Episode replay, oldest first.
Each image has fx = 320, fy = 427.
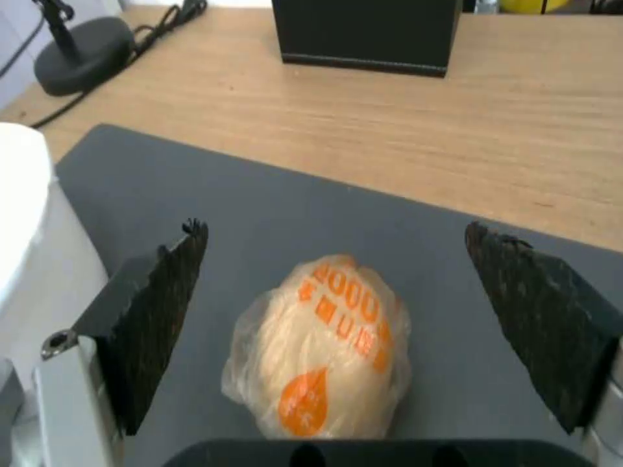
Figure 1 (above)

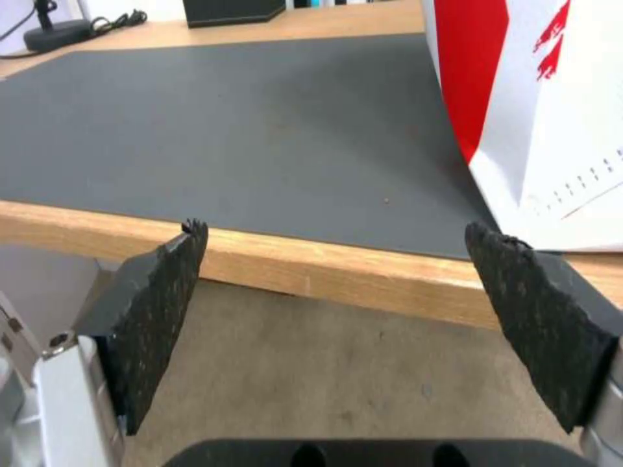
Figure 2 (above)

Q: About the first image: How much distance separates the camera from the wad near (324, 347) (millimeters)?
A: 141mm
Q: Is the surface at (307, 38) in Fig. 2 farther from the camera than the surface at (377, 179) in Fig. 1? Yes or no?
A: yes
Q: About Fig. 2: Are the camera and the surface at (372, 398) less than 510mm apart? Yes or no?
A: no
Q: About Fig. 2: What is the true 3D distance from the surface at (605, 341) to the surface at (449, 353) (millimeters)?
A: 1061mm
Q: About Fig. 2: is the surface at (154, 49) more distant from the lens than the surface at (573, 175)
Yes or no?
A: yes
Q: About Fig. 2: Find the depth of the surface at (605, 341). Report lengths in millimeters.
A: 72mm
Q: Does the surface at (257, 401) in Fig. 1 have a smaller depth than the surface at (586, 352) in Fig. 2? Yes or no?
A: no
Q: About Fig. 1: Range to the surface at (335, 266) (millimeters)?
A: 159mm
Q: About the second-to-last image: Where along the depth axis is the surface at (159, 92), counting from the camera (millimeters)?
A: 396mm
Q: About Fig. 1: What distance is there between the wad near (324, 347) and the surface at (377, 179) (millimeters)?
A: 146mm
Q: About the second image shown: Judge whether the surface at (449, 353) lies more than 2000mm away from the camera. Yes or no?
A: no
